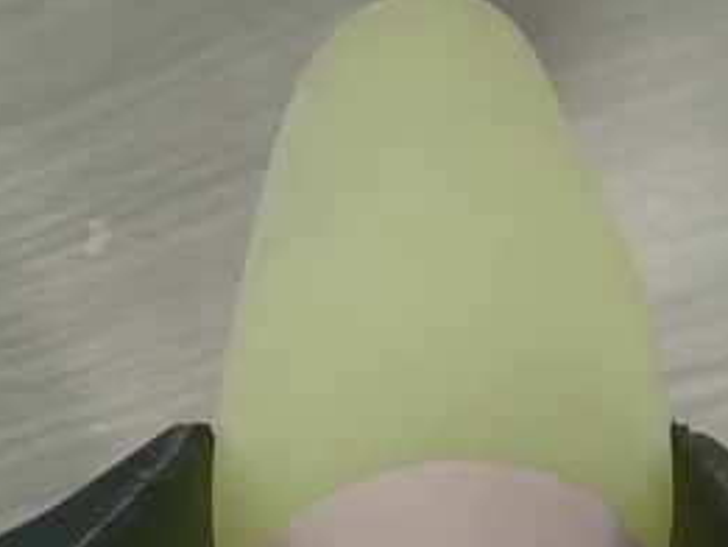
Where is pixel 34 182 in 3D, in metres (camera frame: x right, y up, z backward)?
(-0.103, 0.028, -0.357)

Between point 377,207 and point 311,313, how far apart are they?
2.1 centimetres

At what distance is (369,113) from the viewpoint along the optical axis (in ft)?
0.608

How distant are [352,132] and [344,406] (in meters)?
0.068

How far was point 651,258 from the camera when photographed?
12.49 inches

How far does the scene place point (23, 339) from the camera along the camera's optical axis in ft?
1.250

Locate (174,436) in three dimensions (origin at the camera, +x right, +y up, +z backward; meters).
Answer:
(-0.024, -0.021, -0.143)

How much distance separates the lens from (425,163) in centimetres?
16.1

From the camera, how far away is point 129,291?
1.194 feet

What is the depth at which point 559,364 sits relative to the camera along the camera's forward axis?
0.417 ft

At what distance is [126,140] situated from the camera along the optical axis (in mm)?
344

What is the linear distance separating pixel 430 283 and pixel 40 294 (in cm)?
26.3

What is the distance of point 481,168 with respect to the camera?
0.524ft

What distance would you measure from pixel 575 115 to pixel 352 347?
19.4 cm

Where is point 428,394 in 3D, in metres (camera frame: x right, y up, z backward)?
(0.007, -0.014, -0.122)

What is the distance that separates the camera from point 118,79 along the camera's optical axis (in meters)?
0.337

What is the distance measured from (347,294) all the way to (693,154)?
192mm
